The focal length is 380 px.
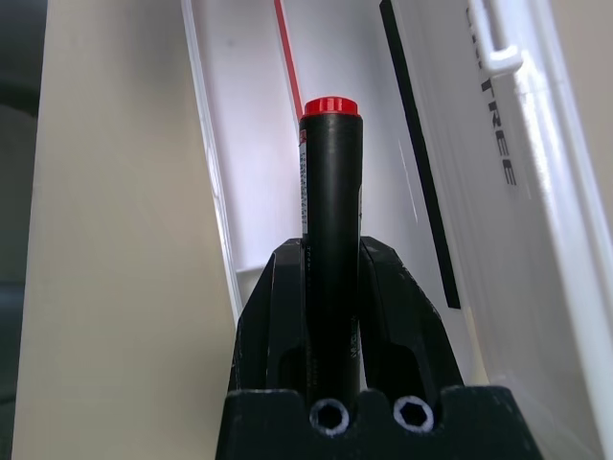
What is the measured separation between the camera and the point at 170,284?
0.148 meters

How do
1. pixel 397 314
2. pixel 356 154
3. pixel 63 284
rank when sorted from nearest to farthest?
pixel 397 314 < pixel 356 154 < pixel 63 284

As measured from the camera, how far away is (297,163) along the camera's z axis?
6.28 inches

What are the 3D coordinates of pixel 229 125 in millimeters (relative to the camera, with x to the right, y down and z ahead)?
(-29, -43, 156)

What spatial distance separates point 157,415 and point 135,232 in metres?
0.071

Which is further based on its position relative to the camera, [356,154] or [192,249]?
[192,249]

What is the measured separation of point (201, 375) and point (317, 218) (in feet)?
0.279

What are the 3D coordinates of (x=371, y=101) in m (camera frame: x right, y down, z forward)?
(0.031, -0.057, 0.167)

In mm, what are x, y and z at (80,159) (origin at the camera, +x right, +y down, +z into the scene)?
(-85, -27, 146)

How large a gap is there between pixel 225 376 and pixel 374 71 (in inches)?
5.70

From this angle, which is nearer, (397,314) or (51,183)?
(397,314)

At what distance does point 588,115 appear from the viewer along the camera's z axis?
18.8 centimetres

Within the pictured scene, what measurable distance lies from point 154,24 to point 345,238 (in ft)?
0.404

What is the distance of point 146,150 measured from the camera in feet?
0.494

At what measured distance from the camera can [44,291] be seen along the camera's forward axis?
0.459ft

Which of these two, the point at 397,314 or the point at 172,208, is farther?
the point at 172,208

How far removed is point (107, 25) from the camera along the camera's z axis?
151 millimetres

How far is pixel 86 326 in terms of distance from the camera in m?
0.142

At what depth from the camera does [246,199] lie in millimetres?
154

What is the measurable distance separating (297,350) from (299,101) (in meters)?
0.116

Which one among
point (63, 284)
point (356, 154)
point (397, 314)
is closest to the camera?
point (397, 314)

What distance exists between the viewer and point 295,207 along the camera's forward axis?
0.517ft

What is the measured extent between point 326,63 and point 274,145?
44mm
